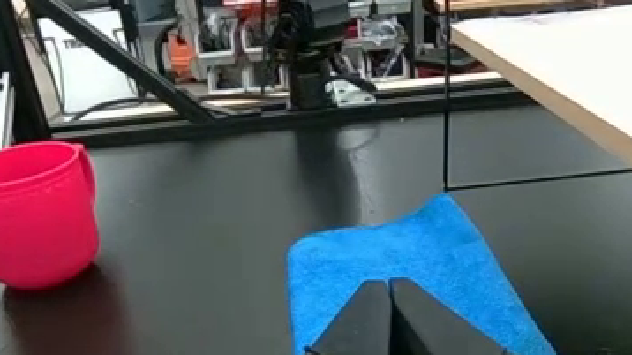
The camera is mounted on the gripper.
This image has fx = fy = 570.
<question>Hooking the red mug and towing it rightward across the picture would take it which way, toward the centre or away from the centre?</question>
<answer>Toward the centre</answer>
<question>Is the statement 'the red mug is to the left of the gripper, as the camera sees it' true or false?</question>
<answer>True</answer>
